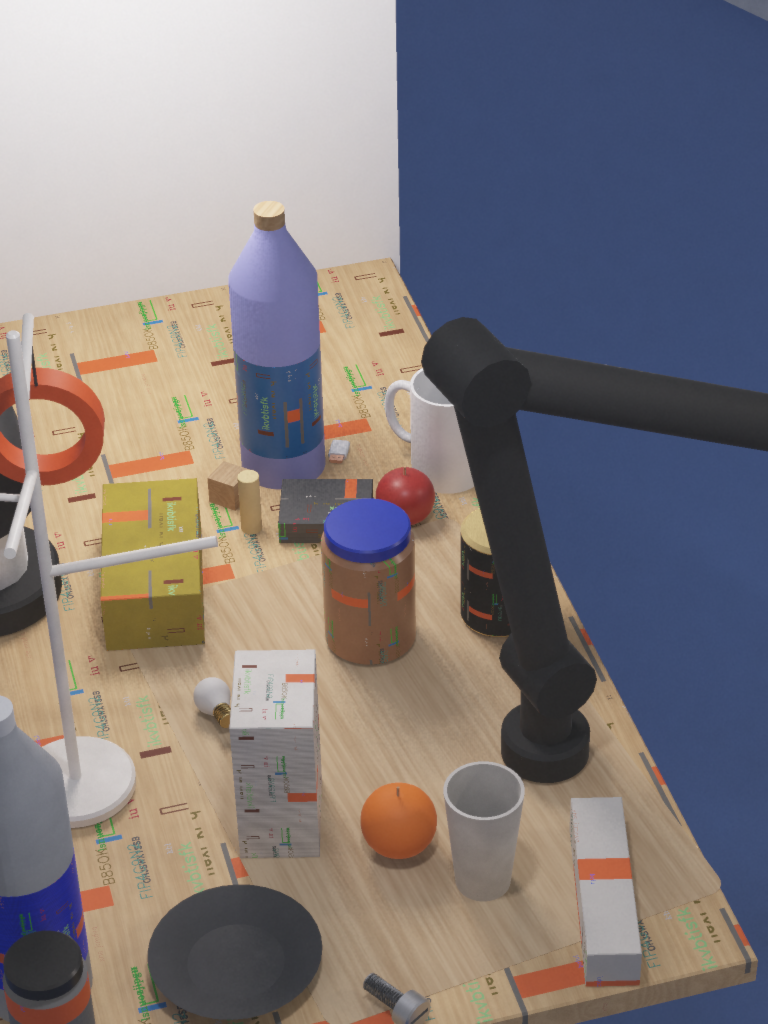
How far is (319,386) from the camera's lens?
94.36 inches

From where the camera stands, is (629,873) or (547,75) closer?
(629,873)

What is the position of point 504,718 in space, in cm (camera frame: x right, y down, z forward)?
(10.8, 18.6, 212.6)

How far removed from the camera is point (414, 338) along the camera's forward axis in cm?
265.0

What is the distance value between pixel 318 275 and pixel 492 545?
883 millimetres

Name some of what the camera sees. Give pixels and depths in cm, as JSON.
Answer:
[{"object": "bottle", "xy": [277, 353], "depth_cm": 233.4}, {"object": "bulb", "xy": [214, 699], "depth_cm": 215.8}]

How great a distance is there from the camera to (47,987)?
1748 millimetres

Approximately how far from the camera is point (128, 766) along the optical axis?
2113 millimetres

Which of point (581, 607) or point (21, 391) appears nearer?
point (21, 391)

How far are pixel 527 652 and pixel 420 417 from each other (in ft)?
1.413

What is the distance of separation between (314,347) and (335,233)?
41.3cm

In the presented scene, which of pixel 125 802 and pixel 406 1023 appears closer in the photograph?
pixel 406 1023

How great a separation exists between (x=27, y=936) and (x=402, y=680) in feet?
1.772

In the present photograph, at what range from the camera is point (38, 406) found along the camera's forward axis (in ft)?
8.408

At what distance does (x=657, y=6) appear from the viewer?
528.5 cm

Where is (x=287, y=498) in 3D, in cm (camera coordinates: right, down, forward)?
(-9.8, -1.4, 238.7)

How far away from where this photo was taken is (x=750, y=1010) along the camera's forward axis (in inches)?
121.47

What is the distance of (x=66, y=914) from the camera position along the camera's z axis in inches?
72.83
